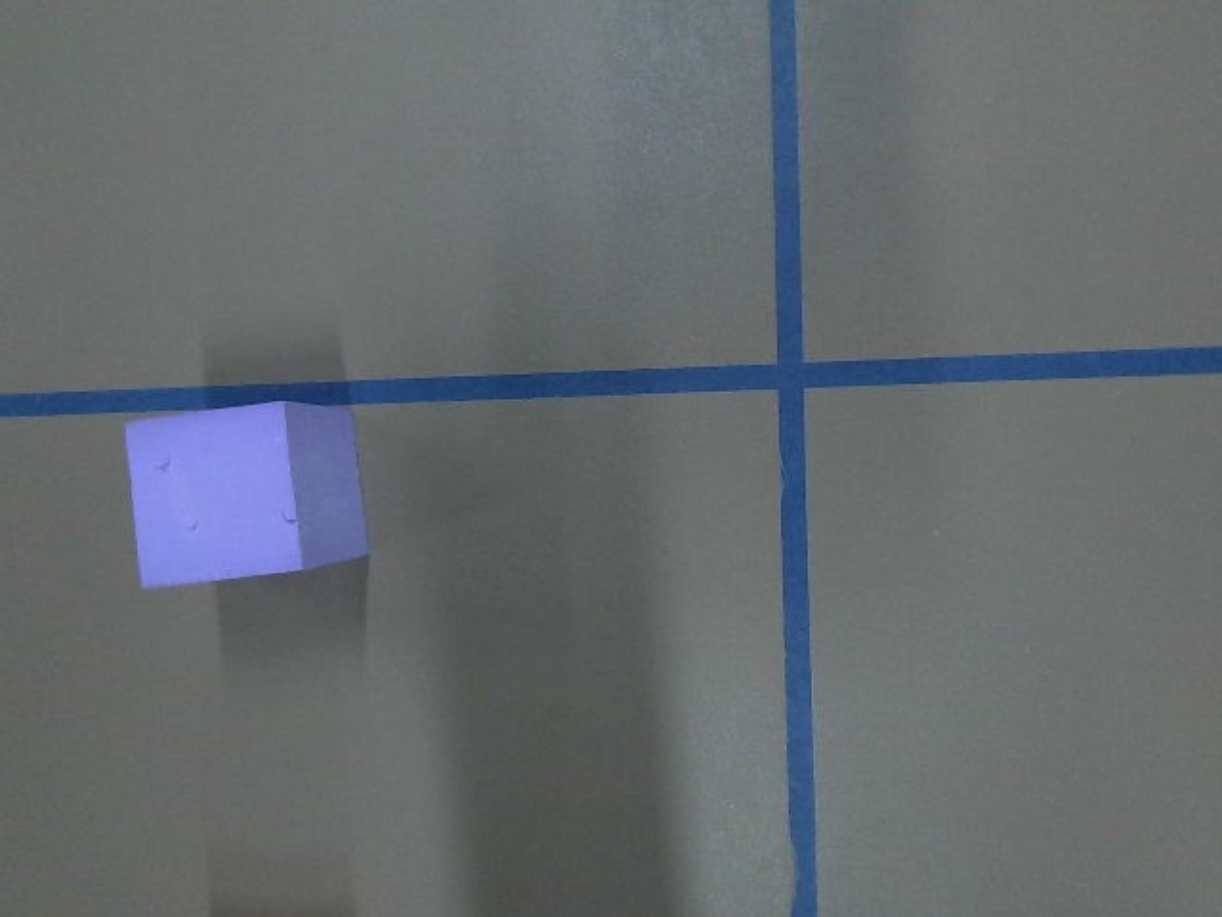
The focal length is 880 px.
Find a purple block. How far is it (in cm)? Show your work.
Position in the image: (243, 491)
Edge pixels: (237, 408), (255, 573)
Size in the image = sqrt((255 - 237)^2 + (573 - 408)^2) = 166 px
Physical size ≈ 5.8 cm
Distance from the camera = focal length * physical size / size in the image = 880 * 5.8 / 166 = 30.7 cm
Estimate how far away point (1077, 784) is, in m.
0.337
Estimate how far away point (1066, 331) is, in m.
0.339
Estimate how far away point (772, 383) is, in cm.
35.1
